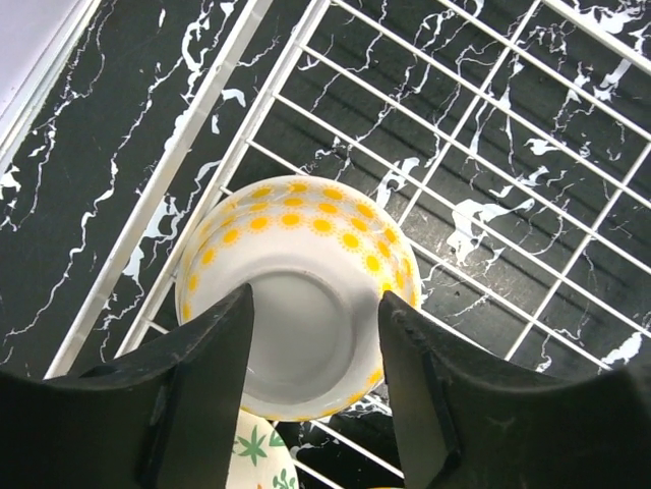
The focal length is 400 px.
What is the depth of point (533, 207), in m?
0.238
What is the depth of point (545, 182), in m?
0.237
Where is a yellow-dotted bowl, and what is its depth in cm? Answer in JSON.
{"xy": [317, 250], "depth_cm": 14.9}
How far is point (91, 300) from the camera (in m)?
0.253
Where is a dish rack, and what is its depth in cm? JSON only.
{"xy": [625, 188], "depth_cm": 23.5}
